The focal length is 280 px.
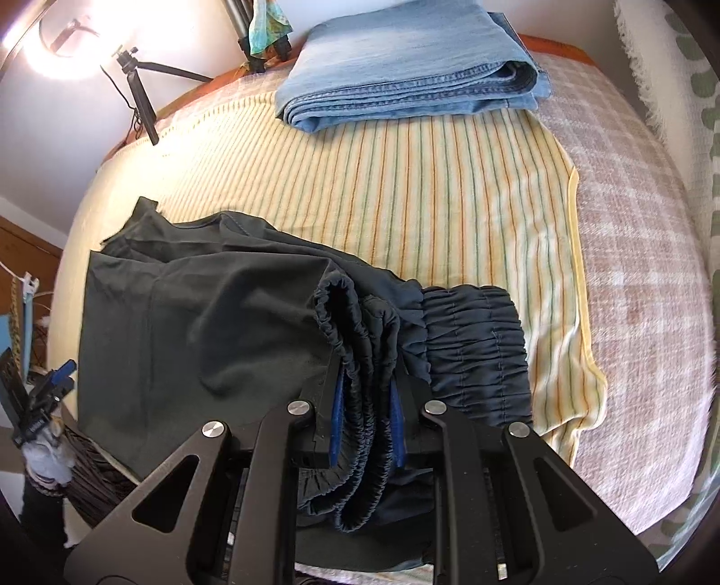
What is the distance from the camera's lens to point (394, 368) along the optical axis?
98 mm

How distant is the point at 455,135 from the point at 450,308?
0.494 feet

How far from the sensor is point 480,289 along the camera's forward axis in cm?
12.7

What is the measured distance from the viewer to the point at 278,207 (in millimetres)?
209

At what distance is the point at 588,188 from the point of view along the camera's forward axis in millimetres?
159

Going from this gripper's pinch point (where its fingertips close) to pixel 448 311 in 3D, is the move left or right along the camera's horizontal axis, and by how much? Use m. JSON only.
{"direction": "right", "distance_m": 0.038}

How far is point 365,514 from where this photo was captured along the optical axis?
0.101 metres

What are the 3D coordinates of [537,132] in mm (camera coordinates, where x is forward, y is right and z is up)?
(176, 151, 131)

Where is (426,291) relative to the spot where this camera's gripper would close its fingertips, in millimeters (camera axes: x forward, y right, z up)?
(2, 30, 33)

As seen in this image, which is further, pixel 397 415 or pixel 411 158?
pixel 411 158

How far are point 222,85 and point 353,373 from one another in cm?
49.3

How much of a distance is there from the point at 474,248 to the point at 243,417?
6.91 inches

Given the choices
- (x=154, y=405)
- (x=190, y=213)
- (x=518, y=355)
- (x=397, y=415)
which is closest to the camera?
(x=397, y=415)

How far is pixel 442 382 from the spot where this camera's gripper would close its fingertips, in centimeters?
3.9

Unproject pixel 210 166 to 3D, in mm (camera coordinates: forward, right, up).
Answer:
(254, -168, 132)

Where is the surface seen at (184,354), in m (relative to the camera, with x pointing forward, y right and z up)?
(0.168, -0.129, -0.050)

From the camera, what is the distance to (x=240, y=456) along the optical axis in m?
0.061

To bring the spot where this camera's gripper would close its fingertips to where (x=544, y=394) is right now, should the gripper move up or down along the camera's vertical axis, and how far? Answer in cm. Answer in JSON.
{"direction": "down", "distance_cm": 2.8}

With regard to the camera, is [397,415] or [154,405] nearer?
[397,415]

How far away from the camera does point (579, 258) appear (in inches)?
5.78

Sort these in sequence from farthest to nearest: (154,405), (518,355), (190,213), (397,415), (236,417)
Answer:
1. (190,213)
2. (154,405)
3. (236,417)
4. (518,355)
5. (397,415)

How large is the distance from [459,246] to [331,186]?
10.4 cm

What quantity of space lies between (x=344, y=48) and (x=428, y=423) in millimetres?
342

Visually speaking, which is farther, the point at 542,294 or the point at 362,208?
the point at 362,208

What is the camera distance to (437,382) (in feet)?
0.365

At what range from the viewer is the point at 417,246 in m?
0.172
